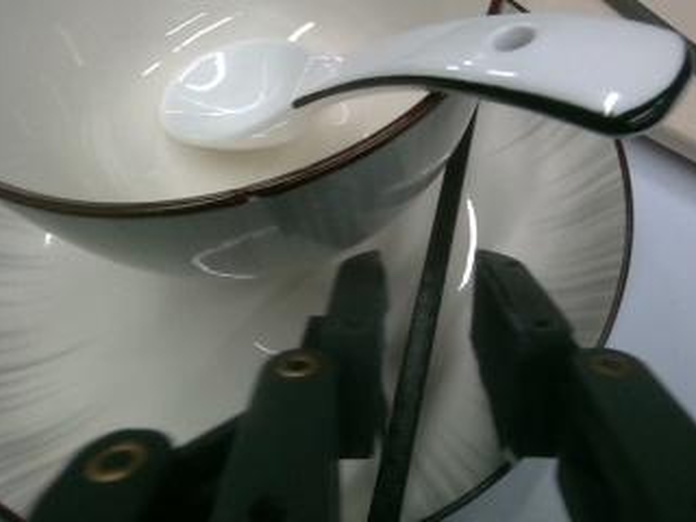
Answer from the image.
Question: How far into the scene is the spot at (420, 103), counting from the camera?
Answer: 0.072 meters

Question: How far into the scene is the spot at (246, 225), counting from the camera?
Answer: 0.074 meters

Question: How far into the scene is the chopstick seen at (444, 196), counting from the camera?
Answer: 0.142 meters

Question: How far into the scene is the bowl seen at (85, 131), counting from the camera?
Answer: 0.122 meters

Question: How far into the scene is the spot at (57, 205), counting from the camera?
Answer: 0.071 meters

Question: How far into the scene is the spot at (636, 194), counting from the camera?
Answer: 0.144 meters

